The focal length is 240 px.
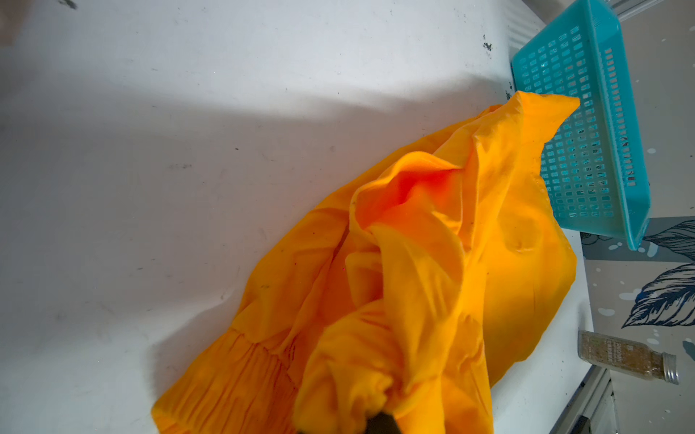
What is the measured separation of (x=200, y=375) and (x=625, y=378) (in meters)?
0.888

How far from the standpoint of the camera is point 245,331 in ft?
0.442

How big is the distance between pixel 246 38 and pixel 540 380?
1.789ft

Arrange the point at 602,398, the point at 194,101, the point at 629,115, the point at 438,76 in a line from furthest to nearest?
1. the point at 602,398
2. the point at 629,115
3. the point at 438,76
4. the point at 194,101

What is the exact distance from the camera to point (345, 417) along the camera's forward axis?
0.220 ft

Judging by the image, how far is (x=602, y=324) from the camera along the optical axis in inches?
22.37

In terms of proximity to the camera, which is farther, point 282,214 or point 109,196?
point 282,214

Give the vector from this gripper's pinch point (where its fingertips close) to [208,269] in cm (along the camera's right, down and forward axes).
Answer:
(-7.8, -1.9, 4.7)

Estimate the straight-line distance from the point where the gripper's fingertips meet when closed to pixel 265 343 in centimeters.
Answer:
6.5

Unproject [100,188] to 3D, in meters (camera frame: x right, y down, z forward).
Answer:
(-0.119, -0.010, 0.118)

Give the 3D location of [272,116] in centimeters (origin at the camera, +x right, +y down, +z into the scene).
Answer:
(-5.1, -6.2, 17.0)

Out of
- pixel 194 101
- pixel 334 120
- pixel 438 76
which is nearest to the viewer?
pixel 194 101

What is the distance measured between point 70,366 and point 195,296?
0.052 meters

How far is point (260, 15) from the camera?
0.565 ft

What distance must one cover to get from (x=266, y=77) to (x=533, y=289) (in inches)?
14.66

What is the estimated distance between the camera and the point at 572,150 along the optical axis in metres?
0.364

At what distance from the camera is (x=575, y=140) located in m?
0.357

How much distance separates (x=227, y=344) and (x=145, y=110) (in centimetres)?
12.5

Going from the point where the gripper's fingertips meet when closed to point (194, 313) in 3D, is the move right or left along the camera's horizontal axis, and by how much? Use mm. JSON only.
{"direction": "left", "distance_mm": 84}

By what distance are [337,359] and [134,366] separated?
4.42 inches

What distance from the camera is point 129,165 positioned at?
0.411 ft

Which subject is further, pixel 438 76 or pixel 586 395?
pixel 586 395

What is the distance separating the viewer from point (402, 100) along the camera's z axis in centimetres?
24.9

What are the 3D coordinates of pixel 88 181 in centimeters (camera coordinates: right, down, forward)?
(-12.3, -1.4, 11.7)

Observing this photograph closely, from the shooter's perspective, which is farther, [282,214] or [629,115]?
[629,115]

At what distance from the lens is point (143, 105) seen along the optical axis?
0.429 ft

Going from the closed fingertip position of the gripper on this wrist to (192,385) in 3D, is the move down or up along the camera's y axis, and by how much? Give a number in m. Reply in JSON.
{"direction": "down", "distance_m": 0.029}
